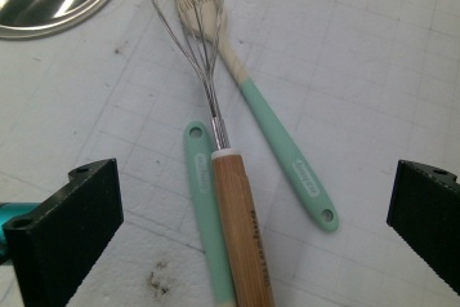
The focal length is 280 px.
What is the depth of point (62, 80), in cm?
19.2
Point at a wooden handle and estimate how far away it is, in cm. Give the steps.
Pixel: (237, 209)
Edge pixels: (224, 234), (258, 228)
Span in the image = √((258 - 224)² + (234 - 228)²) = 35 px
True span ≈ 1.8 cm
Distance = focal length × true span / span in the image = 280 × 1.8 / 35 = 14.4 cm
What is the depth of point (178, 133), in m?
0.182
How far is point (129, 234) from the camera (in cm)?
16.4
